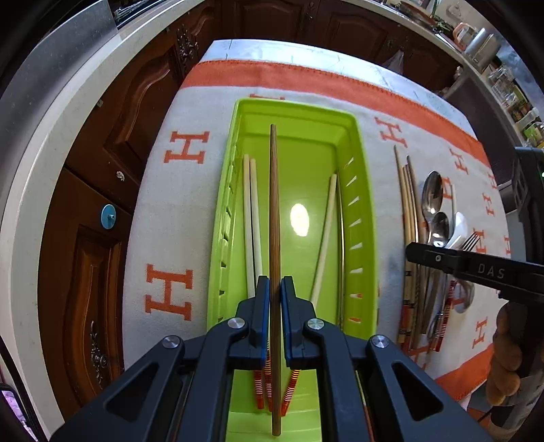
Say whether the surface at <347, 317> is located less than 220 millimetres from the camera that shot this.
Yes.
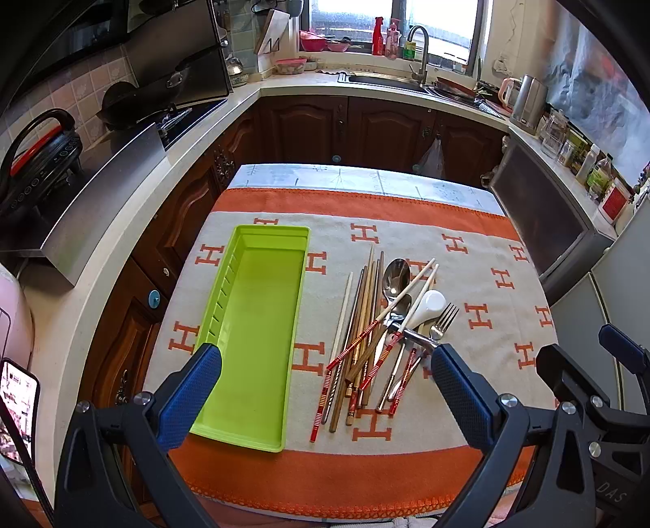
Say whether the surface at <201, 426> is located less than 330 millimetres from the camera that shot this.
Yes.
